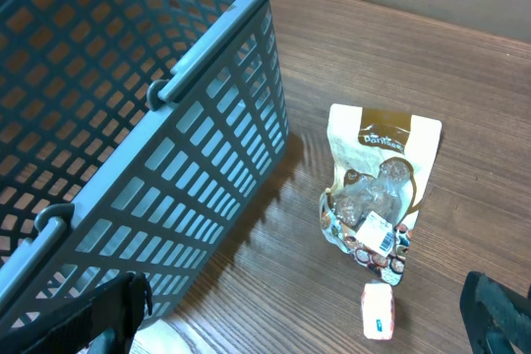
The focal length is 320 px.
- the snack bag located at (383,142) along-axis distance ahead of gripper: 33.4cm
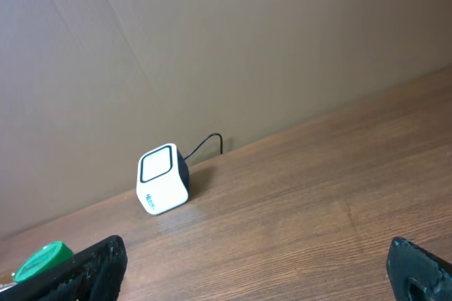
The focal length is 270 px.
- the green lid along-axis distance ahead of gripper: 20.8cm
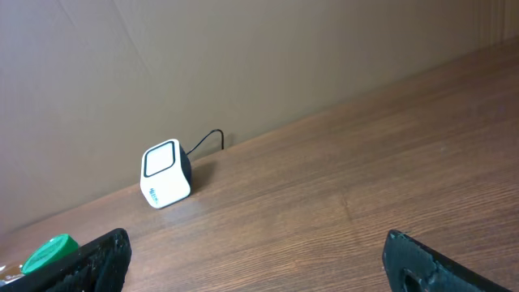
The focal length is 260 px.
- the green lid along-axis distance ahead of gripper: 20.8cm
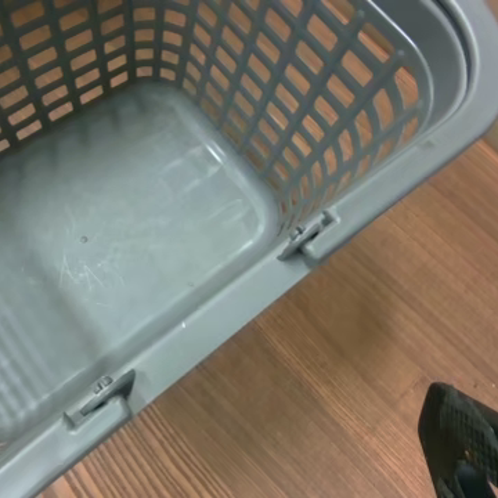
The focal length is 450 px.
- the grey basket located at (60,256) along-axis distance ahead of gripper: 30.8cm
